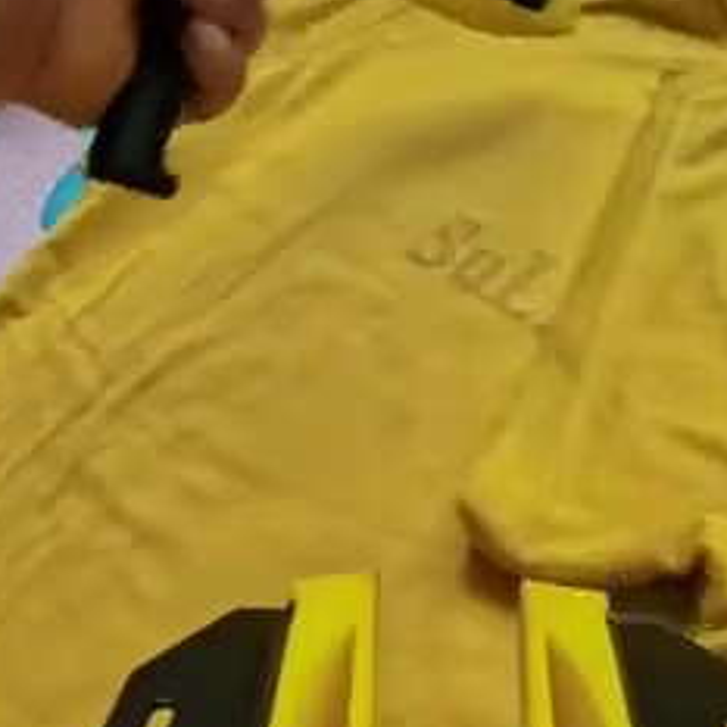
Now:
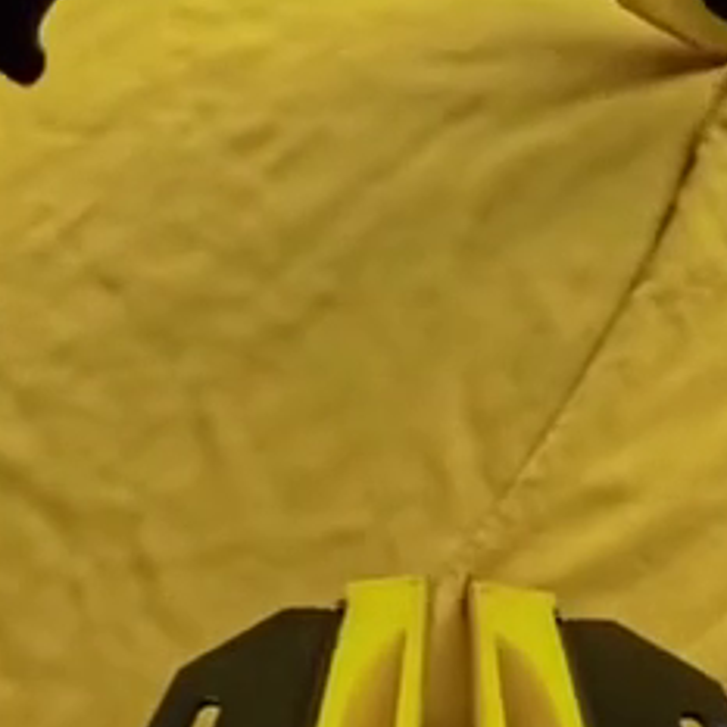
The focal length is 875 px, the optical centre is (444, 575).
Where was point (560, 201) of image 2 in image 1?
out of view
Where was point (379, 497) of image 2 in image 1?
out of view
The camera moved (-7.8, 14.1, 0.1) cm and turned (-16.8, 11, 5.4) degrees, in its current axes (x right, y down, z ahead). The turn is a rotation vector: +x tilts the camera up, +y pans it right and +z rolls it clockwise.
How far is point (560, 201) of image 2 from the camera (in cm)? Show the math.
In image 1: out of view, so can't triangulate
Estimated depth ≈ 24.3 cm
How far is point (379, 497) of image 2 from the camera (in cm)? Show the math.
In image 1: out of view, so can't triangulate
Estimated depth ≈ 23.4 cm
